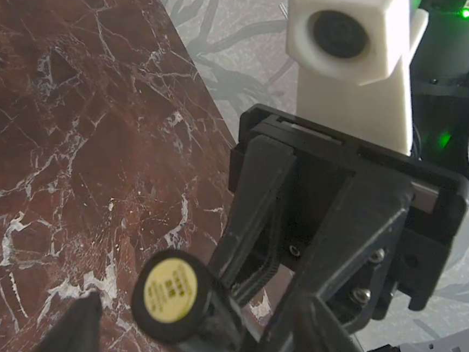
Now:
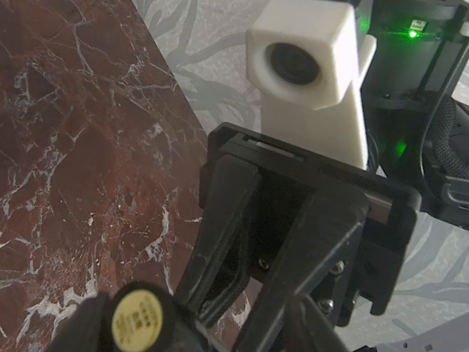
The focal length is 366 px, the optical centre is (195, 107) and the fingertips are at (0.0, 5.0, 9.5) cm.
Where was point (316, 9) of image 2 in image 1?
out of view
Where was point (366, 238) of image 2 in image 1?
[409, 227]
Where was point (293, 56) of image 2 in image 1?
[338, 26]
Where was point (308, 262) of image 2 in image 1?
[347, 246]
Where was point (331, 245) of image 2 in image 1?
[372, 230]
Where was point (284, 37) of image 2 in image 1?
[331, 4]
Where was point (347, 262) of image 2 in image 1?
[387, 251]
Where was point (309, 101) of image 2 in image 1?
[354, 76]
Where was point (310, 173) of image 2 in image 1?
[349, 157]
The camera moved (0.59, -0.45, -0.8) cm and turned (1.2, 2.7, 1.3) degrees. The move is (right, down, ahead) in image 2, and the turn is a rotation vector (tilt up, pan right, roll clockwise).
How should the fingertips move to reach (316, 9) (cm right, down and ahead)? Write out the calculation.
Match in image 1: out of view, so can't triangulate
Depth: about 12.1 cm
Right of the camera: about 4.0 cm
Down from the camera: about -3.0 cm
From the fingertips = (right, down, depth) - fingertips = (4.0, -3.0, 12.1) - (0.0, 5.0, 9.5) = (4.0, -8.0, 2.6) cm
Between the fingers? no
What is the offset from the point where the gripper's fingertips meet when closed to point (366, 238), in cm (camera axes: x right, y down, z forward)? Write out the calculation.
Match in image 1: (409, 227)
Lens distortion: small
Without the rotation = (409, 227) rotated by (-1.2, -2.7, -1.3) degrees = (390, 228)
Parallax in x = 390 - 366 = 24 px
Pixels from centre = 390 - 195 = 195 px
Depth = (focal length * move right - pixels from centre * move ahead) / parallax = (366 * 0.59 - 195 * (-0.8)) / 24 = (215.94 - (-156)) / 24 = 371.94 / 24 = 15.5 cm
Right of the camera: about 7.3 cm
Down from the camera: about 5.2 cm
From the fingertips = (right, down, depth) - fingertips = (7.3, 5.2, 15.5) - (0.0, 5.0, 9.5) = (7.3, 0.2, 6.0) cm
Between the fingers? no
